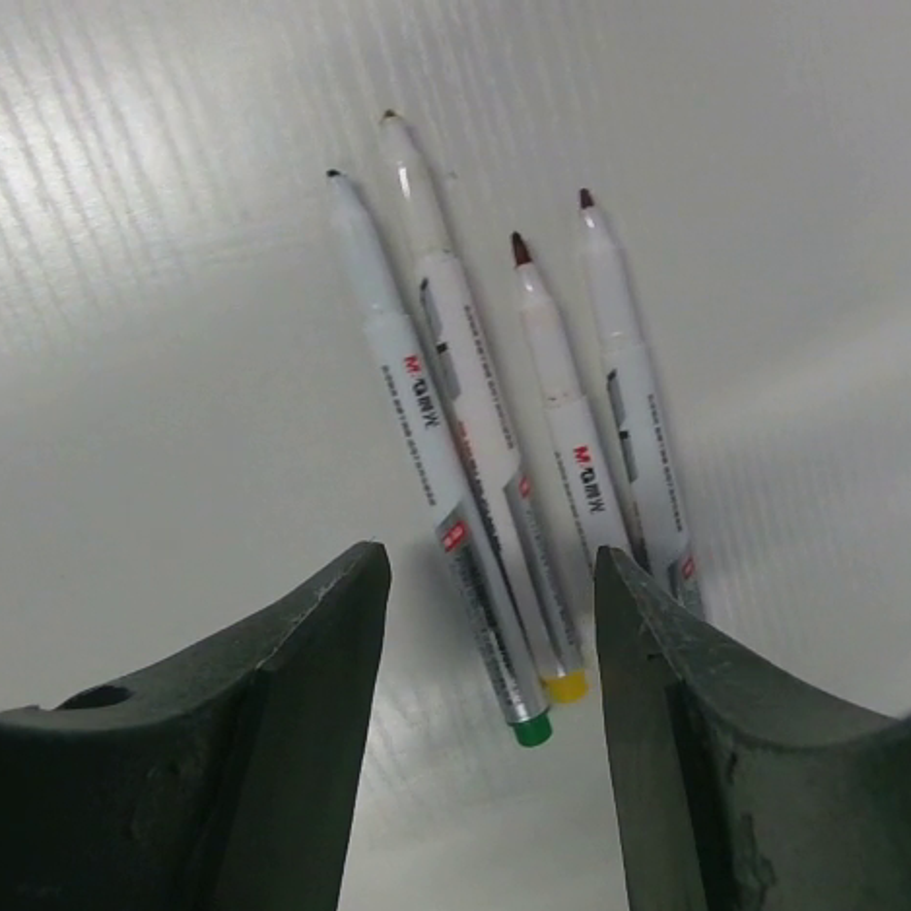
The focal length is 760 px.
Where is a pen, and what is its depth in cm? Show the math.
Location: (387, 325)
Edge pixels: (332, 169), (536, 744)
Span in pixels = √((536 - 332)² + (744 - 169)²) = 610 px
True span ≈ 13.2 cm
Distance = focal length · true span / span in pixels = 760 · 13.2 / 610 = 16.4 cm
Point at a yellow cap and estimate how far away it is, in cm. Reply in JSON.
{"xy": [568, 688], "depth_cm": 17.3}
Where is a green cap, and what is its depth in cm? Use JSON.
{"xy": [533, 733], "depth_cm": 17.5}
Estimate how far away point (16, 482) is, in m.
0.16
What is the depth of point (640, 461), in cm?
16.2
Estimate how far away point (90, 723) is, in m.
0.06
